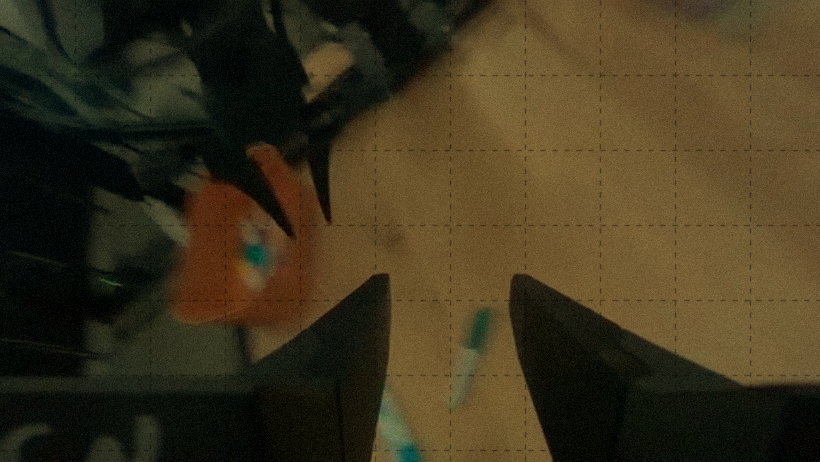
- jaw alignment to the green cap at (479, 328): 5.3 cm to the right, 15.1 cm down
